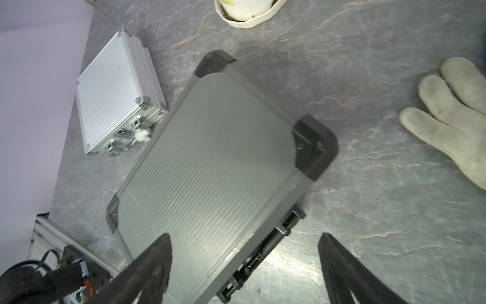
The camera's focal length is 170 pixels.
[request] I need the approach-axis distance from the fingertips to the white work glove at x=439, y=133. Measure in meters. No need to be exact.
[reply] 0.13 m
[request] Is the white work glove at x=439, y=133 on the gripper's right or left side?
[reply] Right
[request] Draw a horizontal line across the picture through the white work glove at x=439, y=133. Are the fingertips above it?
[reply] No
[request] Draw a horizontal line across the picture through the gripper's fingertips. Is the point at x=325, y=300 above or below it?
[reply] Below
